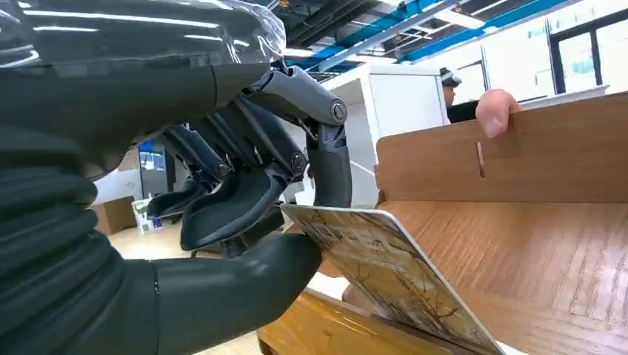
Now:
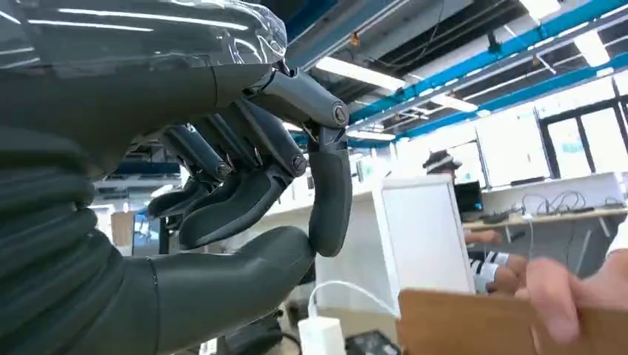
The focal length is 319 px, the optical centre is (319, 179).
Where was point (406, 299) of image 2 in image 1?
[384, 146]
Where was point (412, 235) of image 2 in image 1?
[398, 120]
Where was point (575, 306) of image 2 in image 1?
[511, 118]
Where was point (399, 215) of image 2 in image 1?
[387, 101]
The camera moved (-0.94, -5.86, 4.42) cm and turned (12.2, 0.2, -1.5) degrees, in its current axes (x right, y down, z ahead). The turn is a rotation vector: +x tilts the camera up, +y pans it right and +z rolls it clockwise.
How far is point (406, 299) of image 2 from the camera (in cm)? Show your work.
Same point in image 1: (384, 146)
Lens distortion: small
With the camera's turn undone = (384, 146) rotated by (-12.2, -0.2, 1.5) degrees = (383, 216)
Disparity in y = 216 - 299 = -83 px
Pixels from centre = 216 - 179 = 37 px
Depth = (focal length * move down - pixels from centre * move ahead) / disparity = (319 * (-5.86) - 37 * 4.42) / (-83) = (-1869.34 - 163.54) / (-83) = -2032.88 / (-83) = 24.5 cm
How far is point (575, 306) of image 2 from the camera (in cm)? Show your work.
Same point in image 1: (511, 118)
Lens distortion: small
With the camera's turn undone = (511, 118) rotated by (-12.2, -0.2, 1.5) degrees = (507, 192)
Disparity in y = 192 - 306 = -114 px
Pixels from centre = 192 - 179 = 13 px
Depth = (focal length * move down - pixels from centre * move ahead) / disparity = (319 * (-5.86) - 13 * 4.42) / (-114) = (-1869.34 - 57.46) / (-114) = -1926.8 / (-114) = 16.9 cm
